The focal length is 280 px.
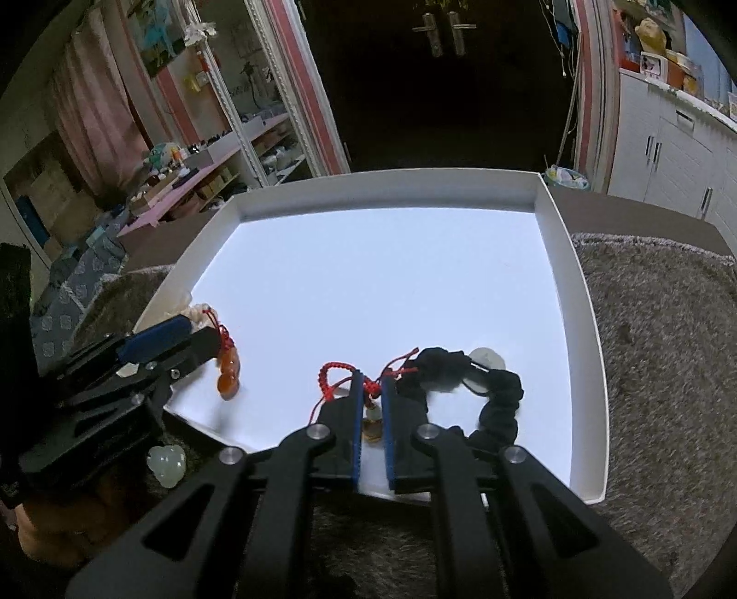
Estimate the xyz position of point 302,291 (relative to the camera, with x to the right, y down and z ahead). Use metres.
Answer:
(-0.051, -0.009, 0.214)

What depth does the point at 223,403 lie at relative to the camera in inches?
6.49

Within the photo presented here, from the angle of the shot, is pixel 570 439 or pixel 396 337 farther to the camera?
pixel 396 337

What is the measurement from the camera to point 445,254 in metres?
0.205

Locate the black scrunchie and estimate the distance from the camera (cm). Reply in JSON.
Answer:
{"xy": [500, 404], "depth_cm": 11.7}

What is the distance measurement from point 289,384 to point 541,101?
1.742 m

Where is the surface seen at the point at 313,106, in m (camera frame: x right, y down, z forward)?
(-0.301, -1.072, 1.259)

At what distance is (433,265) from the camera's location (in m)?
0.201

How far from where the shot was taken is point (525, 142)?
1.267 m

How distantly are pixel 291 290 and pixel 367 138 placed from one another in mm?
1657

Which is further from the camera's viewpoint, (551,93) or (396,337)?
(551,93)

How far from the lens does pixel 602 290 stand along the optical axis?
0.153 metres

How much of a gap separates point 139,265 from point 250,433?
414 mm

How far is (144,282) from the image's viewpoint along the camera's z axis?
0.993ft

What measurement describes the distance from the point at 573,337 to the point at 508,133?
1.648 meters

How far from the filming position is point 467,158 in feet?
4.838

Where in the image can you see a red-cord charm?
[371,412]

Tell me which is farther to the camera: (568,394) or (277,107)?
(277,107)

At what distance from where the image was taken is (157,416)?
0.087m
